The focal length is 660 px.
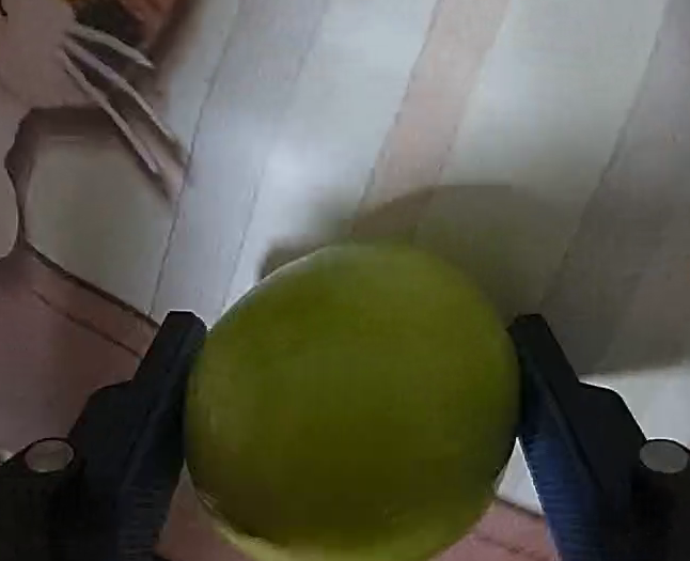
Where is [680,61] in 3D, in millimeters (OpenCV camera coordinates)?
(65, -40, 110)

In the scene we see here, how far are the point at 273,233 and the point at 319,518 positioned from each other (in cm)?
7.1

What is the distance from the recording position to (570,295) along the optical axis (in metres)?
0.13

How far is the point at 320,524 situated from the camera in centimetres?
9.4

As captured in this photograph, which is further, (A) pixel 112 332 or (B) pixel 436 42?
(A) pixel 112 332

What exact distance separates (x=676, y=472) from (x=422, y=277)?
0.05 metres

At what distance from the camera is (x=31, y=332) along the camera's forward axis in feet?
0.60

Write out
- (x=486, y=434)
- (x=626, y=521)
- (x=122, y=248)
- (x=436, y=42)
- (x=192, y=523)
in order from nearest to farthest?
(x=626, y=521), (x=486, y=434), (x=436, y=42), (x=122, y=248), (x=192, y=523)

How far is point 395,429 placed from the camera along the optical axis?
9.1cm

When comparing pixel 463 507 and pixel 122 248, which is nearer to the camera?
pixel 463 507

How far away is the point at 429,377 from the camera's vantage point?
0.307 feet

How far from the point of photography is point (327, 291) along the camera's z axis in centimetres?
9.9

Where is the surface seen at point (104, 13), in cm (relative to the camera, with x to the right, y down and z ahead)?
(-5.9, -6.2, 14.3)

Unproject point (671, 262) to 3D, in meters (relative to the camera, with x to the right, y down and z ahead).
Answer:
(0.066, -0.002, 0.123)

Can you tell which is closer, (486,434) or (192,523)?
(486,434)

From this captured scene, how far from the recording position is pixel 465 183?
13.0 cm

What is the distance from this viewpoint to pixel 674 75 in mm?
111

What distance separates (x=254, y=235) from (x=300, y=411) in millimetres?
65

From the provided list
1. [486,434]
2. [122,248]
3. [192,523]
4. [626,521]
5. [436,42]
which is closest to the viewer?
[626,521]

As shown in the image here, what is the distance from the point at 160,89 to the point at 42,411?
0.368 feet

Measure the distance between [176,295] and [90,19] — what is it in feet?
0.23

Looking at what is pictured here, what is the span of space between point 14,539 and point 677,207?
4.89 inches

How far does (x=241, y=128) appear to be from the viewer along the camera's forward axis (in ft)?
0.46
